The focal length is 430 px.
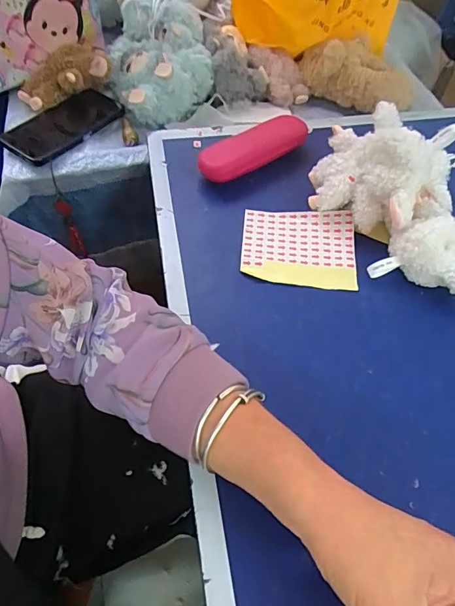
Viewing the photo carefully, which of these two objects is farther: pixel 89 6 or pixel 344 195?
pixel 89 6

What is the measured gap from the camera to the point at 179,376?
33.5 centimetres

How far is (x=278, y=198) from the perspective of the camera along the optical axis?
0.496 meters

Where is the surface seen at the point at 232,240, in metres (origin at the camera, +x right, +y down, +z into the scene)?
(0.005, -0.068, 0.463)

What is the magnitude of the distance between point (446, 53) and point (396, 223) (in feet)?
3.692

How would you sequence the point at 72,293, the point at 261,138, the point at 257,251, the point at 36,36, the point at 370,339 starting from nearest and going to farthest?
the point at 72,293 → the point at 370,339 → the point at 257,251 → the point at 261,138 → the point at 36,36

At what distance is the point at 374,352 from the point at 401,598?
21.5 centimetres

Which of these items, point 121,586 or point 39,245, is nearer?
point 39,245

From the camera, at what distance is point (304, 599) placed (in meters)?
0.288

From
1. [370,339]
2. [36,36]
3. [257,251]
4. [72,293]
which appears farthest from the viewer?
[36,36]

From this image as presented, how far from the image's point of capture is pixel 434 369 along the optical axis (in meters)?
0.391

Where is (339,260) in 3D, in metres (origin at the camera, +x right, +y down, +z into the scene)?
(0.119, -0.045, 0.456)

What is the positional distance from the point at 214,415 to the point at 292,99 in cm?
53.0

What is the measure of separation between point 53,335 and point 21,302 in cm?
3.6

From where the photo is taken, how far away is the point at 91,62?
586mm

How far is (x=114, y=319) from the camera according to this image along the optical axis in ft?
1.103

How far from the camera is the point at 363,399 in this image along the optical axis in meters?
0.371

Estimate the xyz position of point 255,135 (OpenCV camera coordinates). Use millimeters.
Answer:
(35, -204, 522)

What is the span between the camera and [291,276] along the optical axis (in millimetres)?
442

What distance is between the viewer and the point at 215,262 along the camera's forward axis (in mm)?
448

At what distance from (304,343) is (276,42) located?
0.510 m

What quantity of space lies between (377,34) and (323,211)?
0.370 metres

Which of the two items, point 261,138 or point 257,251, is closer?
point 257,251
